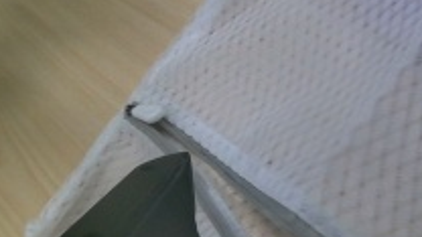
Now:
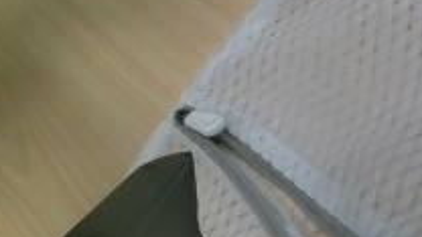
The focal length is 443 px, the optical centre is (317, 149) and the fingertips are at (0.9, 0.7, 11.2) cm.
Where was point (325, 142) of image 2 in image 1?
[243, 125]
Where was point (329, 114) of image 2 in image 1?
[248, 103]
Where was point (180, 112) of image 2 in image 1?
[129, 106]
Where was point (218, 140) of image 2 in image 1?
[159, 128]
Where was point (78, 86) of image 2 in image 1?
[47, 93]
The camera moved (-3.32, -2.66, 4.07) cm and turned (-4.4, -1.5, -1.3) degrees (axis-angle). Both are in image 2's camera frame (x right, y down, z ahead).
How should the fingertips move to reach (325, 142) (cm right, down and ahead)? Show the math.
In image 1: (243, 125)
Lens distortion: small
Without the rotation = (243, 125) rotated by (4.4, 1.5, 1.3) degrees = (255, 89)
Parallax in x = 255 - 325 = -70 px
Pixels from centre = 255 - 317 = -62 px
Depth = (focal length * move right - pixels from centre * move ahead) / parallax = (443 * (-3.32) - (-62) * 4.07) / (-70) = (-1470.76 - (-252.34)) / (-70) = -1218.42 / (-70) = 17.4 cm
Right of the camera = (x - centre x) * depth / focal length = (325 - 317) * 17.4 / 443 = 0.3 cm
Down from the camera = (y - centre y) * depth / focal length = (142 - 149) * 17.4 / 443 = -0.3 cm
From the fingertips = (right, down, depth) - fingertips = (0.3, -0.3, 17.4) - (0.9, 0.7, 11.2) = (-0.6, -1.0, 6.2) cm
Would closing now pinch that exact spot? no
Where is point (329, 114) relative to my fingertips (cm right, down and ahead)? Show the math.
In image 1: (248, 103)
Lens distortion: small
Without the rotation = (248, 103) rotated by (4.4, 1.5, 1.3) degrees = (261, 67)
Parallax in x = 261 - 329 = -68 px
Pixels from centre = 261 - 317 = -56 px
Depth = (focal length * move right - pixels from centre * move ahead) / parallax = (443 * (-3.32) - (-56) * 4.07) / (-68) = (-1470.76 - (-227.92)) / (-68) = -1242.84 / (-68) = 18.3 cm
Right of the camera = (x - centre x) * depth / focal length = (329 - 317) * 18.3 / 443 = 0.5 cm
Down from the camera = (y - centre y) * depth / focal length = (114 - 149) * 18.3 / 443 = -1.4 cm
From the fingertips = (right, down, depth) - fingertips = (0.5, -1.4, 18.3) - (0.9, 0.7, 11.2) = (-0.4, -2.1, 7.1) cm
Would closing now pinch that exact spot? no
